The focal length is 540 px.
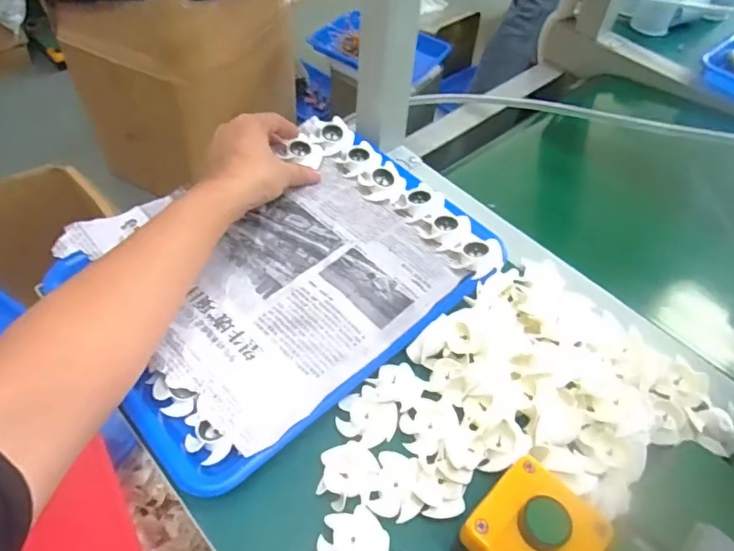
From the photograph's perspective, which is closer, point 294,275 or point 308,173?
point 294,275

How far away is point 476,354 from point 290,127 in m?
0.286

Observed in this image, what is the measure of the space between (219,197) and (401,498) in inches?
9.86

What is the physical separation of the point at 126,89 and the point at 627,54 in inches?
41.79

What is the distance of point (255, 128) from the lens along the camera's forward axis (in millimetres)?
472

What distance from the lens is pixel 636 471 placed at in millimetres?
370

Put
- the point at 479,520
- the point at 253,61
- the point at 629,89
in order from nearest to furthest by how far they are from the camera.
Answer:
1. the point at 479,520
2. the point at 629,89
3. the point at 253,61

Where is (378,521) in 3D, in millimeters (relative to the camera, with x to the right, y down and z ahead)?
(7, 162, 355)

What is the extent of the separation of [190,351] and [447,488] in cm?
21.4

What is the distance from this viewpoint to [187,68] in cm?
127.3

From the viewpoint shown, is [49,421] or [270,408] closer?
[49,421]

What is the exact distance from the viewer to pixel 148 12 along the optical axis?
1.191 meters

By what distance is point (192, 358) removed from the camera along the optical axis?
411 millimetres

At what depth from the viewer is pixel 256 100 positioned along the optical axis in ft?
4.721

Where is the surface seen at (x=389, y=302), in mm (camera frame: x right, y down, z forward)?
(19, 23, 455)

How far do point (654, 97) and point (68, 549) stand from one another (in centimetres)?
100.5

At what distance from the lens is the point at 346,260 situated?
477mm

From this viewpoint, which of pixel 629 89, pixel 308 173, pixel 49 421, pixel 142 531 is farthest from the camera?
pixel 629 89

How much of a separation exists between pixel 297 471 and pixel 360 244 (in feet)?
0.670

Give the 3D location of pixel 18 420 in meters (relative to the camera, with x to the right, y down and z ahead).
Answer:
(-0.178, 0.074, 0.276)

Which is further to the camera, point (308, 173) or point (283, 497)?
point (308, 173)

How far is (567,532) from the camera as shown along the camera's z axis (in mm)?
309

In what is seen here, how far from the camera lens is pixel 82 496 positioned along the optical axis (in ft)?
2.116
